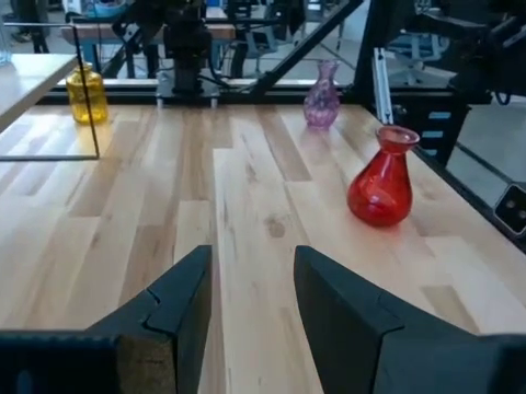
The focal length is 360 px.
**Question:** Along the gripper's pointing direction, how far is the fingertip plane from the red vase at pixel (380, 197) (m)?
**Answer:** 0.261 m along the approach axis.

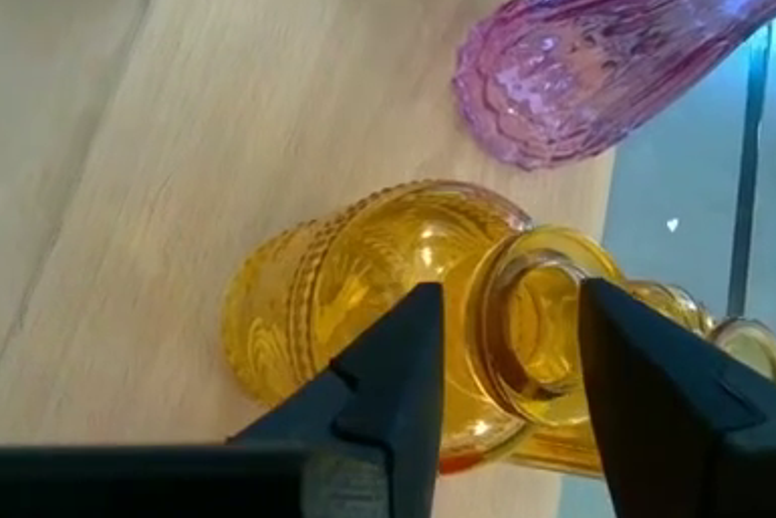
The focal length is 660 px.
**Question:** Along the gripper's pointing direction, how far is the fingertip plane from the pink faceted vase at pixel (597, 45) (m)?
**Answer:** 0.121 m along the approach axis.

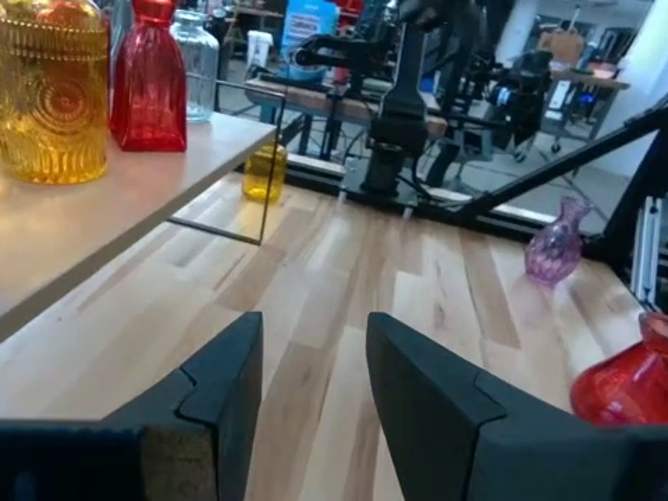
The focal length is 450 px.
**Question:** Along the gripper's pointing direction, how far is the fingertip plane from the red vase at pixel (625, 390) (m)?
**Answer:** 0.188 m along the approach axis.

